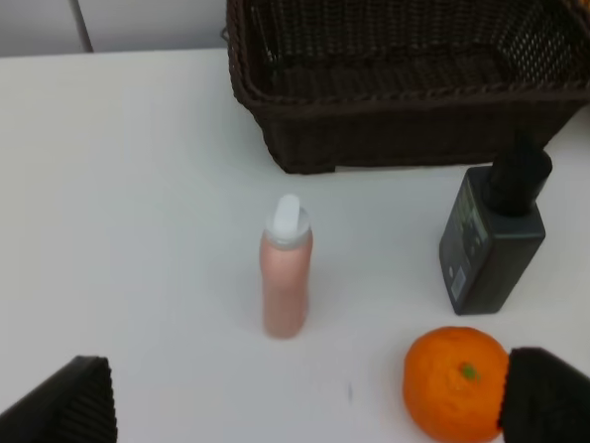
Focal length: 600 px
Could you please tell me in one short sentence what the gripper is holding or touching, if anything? The gripper doesn't appear to be holding anything.
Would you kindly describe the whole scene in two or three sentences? A white tabletop holds a small pink bottle with a white cap, a dark rectangular bottle with a black cap, and a round orange fruit with a green spot on top. A dark brown woven basket sits at the back. Black gripper fingers are visible at the lower left and lower right edges.
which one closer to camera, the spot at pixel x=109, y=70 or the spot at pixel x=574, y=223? The spot at pixel x=574, y=223.
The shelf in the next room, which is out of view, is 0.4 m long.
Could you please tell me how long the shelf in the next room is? 0.4 m
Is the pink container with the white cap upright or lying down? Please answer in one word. Upright
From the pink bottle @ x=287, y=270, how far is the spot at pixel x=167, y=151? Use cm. 22.3 cm.
